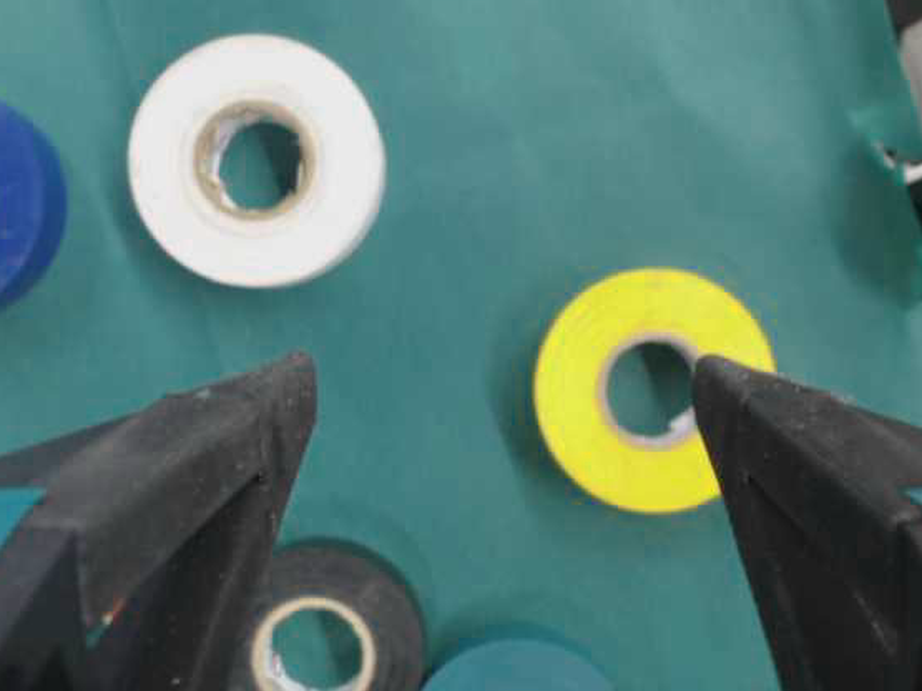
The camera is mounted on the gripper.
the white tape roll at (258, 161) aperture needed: 78 millimeters
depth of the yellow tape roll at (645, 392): 343 millimeters
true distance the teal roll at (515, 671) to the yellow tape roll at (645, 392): 96 millimeters
